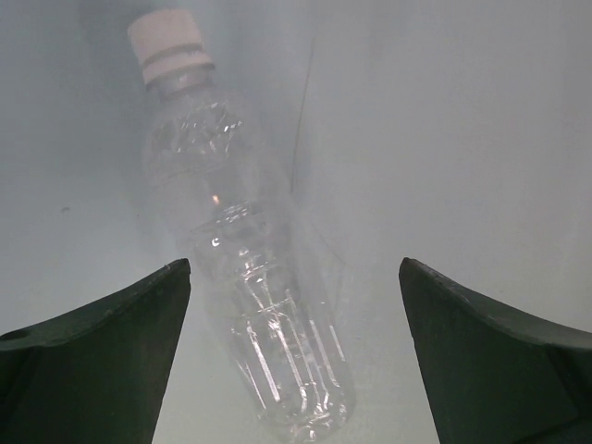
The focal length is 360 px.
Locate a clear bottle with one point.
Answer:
[245,277]

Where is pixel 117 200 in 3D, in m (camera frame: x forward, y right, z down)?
(0.197, -0.099, -0.014)

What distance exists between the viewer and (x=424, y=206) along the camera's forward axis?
229 millimetres

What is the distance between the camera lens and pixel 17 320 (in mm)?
202

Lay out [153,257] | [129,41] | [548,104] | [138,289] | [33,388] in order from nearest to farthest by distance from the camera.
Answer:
1. [33,388]
2. [138,289]
3. [129,41]
4. [153,257]
5. [548,104]

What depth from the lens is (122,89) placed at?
18.6cm

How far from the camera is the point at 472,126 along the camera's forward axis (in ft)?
0.730

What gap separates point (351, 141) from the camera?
0.212 meters

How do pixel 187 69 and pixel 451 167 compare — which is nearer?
pixel 187 69

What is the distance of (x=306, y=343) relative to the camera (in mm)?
235

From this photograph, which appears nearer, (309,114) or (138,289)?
(138,289)

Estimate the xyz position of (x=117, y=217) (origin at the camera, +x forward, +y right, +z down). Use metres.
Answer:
(0.199, -0.101, -0.004)

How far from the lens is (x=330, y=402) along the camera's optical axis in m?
0.248

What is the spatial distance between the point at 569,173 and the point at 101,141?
292 millimetres

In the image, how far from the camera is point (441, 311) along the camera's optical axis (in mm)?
106

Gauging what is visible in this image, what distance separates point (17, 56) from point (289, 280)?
18.3 cm

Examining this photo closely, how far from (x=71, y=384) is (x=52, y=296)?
16.1 cm

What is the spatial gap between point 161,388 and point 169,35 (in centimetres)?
16.7
